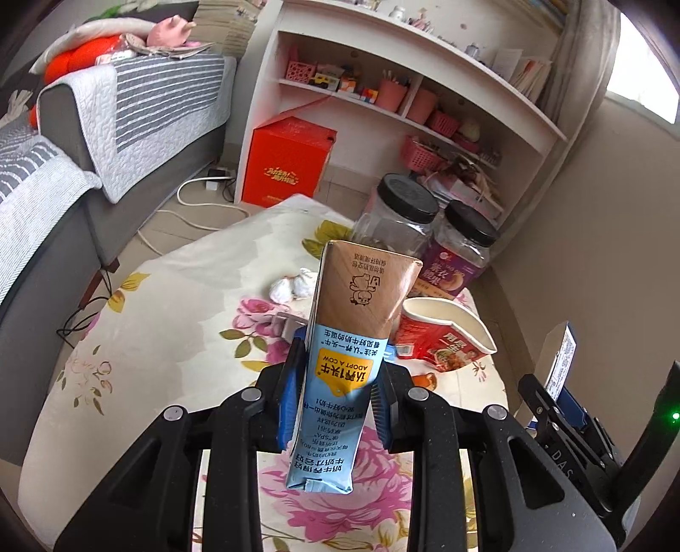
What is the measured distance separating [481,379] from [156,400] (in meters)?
0.454

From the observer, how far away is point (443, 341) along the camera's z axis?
12.64 inches

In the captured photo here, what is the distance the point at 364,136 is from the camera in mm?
1054

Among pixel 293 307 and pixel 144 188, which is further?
pixel 144 188

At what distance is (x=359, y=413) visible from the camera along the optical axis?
0.314 feet

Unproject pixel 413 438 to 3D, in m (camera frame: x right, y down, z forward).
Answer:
(0.023, 0.046, 0.064)

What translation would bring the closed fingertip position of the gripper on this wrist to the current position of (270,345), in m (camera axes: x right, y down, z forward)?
(-0.076, 0.042, 0.167)

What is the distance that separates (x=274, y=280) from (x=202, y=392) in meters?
0.192

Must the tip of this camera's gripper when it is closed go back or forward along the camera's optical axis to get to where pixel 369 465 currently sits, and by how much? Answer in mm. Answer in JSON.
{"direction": "forward", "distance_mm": 101}

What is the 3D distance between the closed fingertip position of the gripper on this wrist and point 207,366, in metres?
0.195

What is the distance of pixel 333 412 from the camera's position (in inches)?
3.71

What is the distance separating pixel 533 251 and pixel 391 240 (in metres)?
0.832

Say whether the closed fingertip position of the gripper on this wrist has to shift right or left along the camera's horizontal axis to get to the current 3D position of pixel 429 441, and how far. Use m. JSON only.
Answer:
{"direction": "right", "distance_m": 0.025}

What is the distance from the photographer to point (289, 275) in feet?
1.265

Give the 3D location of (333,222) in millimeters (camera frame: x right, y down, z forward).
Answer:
(-3, -112, 491)

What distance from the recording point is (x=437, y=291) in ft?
1.328

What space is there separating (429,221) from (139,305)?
0.400m

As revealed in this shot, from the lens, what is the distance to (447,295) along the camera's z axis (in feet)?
1.330

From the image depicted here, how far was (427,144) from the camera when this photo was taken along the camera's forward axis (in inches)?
39.11

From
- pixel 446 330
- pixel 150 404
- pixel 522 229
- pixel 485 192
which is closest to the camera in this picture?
pixel 150 404

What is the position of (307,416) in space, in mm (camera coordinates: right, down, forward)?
(-11, 55, 95)

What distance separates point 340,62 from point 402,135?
1.438 feet

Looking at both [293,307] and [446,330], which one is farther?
[293,307]

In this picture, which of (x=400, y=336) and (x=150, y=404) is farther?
(x=400, y=336)

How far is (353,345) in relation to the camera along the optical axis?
3.60 inches

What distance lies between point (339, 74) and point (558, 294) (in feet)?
3.651

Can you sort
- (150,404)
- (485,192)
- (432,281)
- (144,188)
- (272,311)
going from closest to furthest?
(150,404), (272,311), (432,281), (144,188), (485,192)
